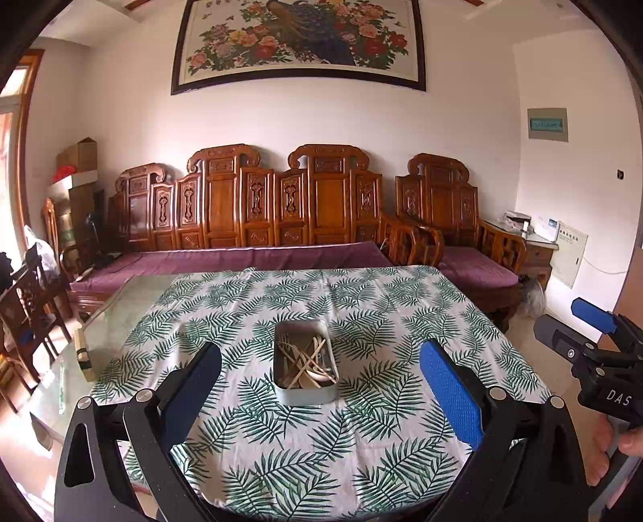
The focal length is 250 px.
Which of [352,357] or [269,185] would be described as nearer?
[352,357]

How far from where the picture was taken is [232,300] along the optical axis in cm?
75.8

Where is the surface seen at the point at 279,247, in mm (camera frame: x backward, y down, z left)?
(-1528, -163, 260)

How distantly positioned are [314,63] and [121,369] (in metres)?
1.853

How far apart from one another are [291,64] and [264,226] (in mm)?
1146

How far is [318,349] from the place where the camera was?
0.545 m

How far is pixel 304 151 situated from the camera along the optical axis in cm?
143.9

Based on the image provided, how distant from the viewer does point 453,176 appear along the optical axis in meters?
1.534

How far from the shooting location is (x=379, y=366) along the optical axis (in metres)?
0.517

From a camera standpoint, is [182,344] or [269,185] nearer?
[182,344]

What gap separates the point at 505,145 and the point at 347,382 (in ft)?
7.413

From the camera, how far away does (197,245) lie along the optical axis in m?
1.523

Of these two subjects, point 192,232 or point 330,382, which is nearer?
point 330,382

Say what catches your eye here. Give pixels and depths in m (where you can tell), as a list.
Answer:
- small wooden block (83, 353)
- carved wooden sofa (281, 225): 1.545 m
- rectangular metal tin (304, 396): 0.409 m
- table (362, 305): 0.743 m

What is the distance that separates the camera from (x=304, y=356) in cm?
51.8

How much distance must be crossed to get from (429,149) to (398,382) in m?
1.636

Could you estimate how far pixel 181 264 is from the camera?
4.223ft

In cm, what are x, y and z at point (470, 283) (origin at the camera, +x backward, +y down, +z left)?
(-111.8, 5.0, -77.2)
